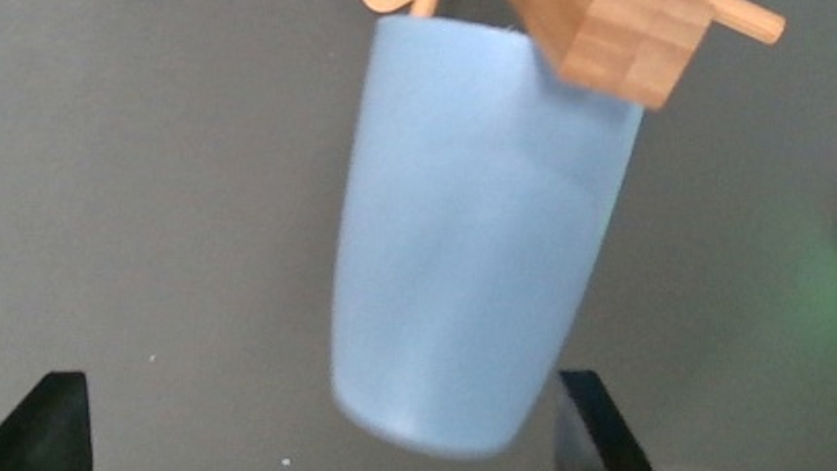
[request] Planning a pinch grasp on the pale-blue cup located at (488, 165): how wide is it? Measure in centimetres. Roughly is fine.
[reply] That'd be about 7 cm.
[request] how far away is the pale-blue cup located at (488, 165) from the camera in this shot
Measure in centimetres. Roughly is fine.
[reply] Around 20 cm.
[request] How far does the pale-blue cup located at (488, 165) extend at its longest? Measure in centimetres. Roughly is fine.
[reply] It's 11 cm long.
